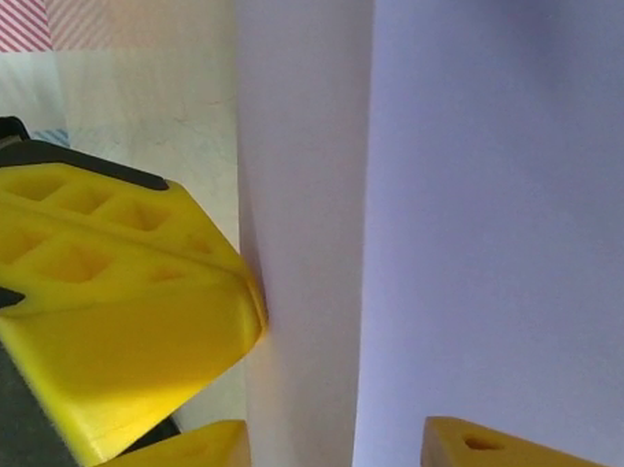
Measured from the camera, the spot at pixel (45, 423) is 8.9cm away.
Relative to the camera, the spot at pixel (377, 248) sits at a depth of 14.7cm.
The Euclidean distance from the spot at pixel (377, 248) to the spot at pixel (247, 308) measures 5.9cm.
